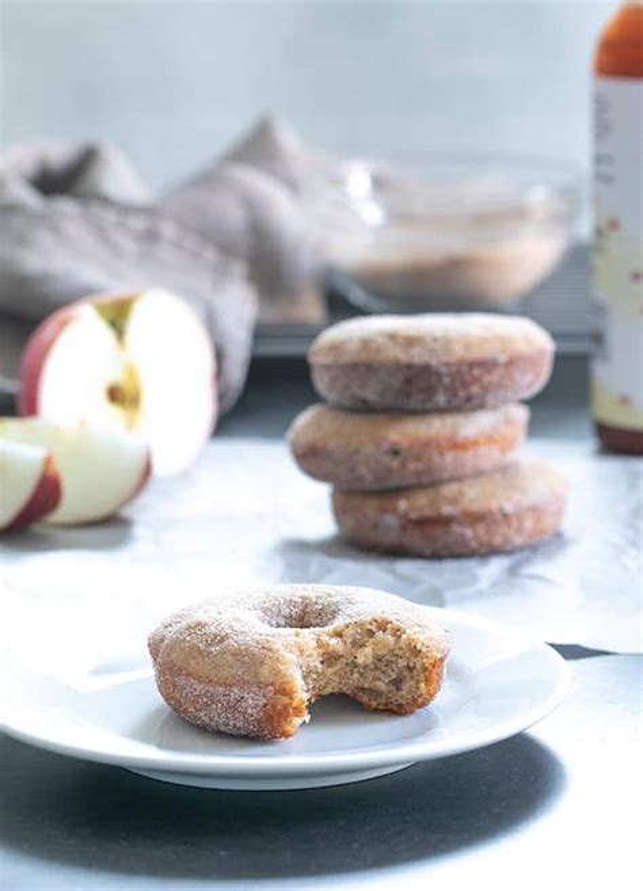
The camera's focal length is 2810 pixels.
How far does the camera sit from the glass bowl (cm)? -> 119.6 cm
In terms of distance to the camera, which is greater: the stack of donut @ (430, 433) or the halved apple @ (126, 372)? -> The halved apple
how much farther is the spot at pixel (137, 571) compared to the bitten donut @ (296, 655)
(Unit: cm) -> 19.9 cm
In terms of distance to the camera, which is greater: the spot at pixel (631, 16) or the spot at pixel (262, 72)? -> The spot at pixel (262, 72)
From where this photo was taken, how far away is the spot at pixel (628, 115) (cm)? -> 102.7 cm
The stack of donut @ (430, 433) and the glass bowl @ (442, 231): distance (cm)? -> 29.4 cm
